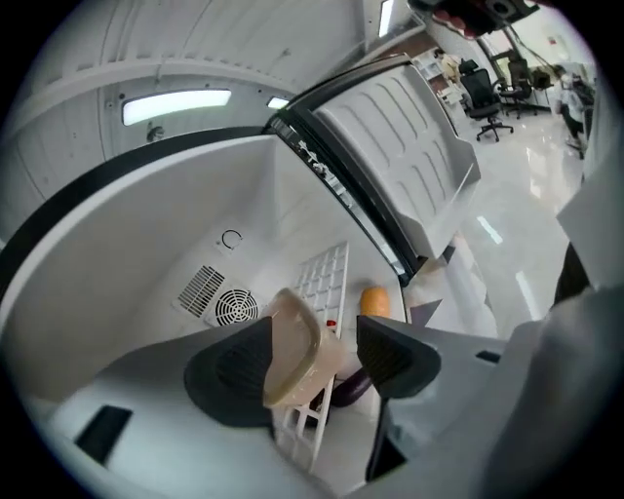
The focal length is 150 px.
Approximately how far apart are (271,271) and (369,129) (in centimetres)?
35.3

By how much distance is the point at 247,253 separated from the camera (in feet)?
1.009

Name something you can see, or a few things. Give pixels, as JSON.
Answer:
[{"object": "fridge", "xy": [185, 220]}, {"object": "wire rack", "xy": [325, 277]}]

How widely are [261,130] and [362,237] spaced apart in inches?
10.30

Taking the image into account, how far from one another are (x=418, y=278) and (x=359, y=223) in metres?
0.250

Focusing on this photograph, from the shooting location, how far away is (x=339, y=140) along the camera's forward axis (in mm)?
202

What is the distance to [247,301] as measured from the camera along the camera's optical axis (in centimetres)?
26.0

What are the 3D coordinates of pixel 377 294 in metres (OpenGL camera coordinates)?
(0.144, -0.108, -0.307)

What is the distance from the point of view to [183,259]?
0.213 meters

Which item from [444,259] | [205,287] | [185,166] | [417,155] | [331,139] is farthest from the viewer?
[444,259]

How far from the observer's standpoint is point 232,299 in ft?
0.800

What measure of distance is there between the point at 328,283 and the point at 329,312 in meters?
0.061

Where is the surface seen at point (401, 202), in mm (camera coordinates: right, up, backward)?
(183, 94, -275)

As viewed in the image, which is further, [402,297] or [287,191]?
[402,297]

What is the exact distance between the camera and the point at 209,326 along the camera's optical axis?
0.196m

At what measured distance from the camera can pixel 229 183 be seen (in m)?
0.188

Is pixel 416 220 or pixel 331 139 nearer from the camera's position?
pixel 331 139

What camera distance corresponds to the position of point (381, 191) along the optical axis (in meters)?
0.241
